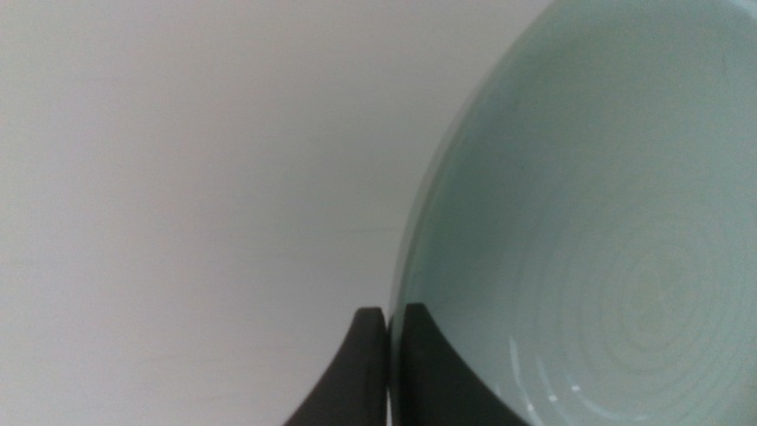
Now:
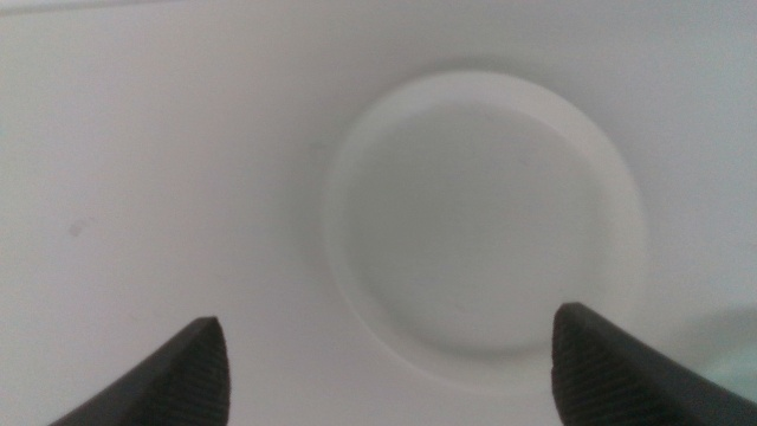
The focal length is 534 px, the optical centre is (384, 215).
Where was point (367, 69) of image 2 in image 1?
out of view
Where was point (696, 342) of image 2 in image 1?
out of view
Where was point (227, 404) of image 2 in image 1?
on the gripper
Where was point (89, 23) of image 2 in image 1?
out of view
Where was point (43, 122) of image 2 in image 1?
out of view
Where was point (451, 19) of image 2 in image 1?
out of view
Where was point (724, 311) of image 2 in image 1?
out of view
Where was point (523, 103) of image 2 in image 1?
out of view
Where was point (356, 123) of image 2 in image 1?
out of view
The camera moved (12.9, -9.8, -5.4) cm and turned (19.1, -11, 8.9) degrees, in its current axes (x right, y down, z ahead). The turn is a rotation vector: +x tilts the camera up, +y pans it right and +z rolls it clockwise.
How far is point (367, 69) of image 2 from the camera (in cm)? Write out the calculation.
In image 1: out of view, so can't triangulate
Estimated depth ≈ 35.6 cm
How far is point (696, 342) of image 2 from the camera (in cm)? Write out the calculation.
In image 1: out of view, so can't triangulate
Estimated depth ≈ 30.9 cm
